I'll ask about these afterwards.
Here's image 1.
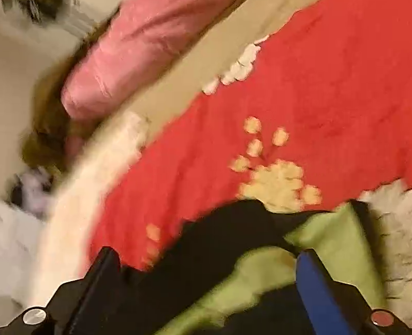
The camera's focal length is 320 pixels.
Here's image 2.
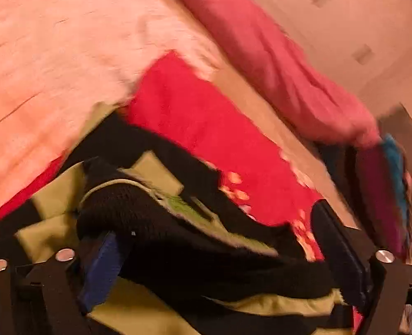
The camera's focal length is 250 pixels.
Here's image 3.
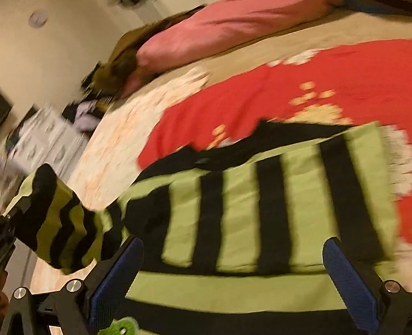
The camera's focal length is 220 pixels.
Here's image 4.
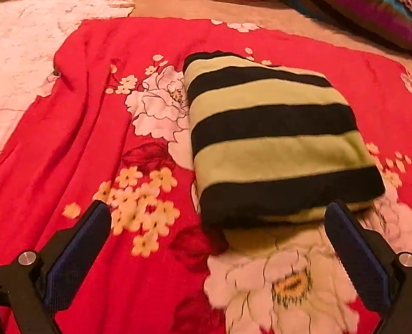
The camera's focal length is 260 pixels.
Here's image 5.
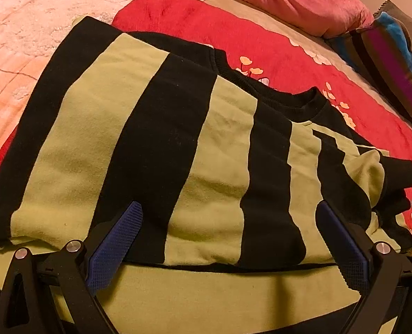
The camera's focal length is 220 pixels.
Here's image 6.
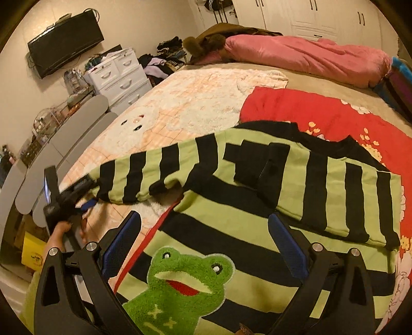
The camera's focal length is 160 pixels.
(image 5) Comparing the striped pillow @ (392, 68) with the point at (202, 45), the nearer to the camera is the point at (202, 45).
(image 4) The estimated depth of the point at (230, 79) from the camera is 30.0 cm.
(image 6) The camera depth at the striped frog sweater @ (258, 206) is 22.1 cm.
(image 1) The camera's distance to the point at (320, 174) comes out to 22.5 cm.
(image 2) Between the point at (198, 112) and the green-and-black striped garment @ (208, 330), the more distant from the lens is the point at (198, 112).
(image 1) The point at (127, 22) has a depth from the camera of 72.3 cm.
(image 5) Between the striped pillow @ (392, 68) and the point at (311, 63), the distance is 46.5 cm.
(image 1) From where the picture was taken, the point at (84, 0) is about 219.1 cm away.
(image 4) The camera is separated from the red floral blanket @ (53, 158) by 26.2 cm.
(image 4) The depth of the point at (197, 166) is 24.9 cm.
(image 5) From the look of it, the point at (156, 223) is 10.8 cm from the camera.
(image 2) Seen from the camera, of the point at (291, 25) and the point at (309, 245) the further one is the point at (291, 25).
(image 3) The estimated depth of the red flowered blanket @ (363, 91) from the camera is 26.5 cm.
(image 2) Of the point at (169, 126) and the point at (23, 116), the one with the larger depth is the point at (169, 126).
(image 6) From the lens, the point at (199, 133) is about 38.6 cm away.
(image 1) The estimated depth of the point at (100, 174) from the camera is 72.3 cm.
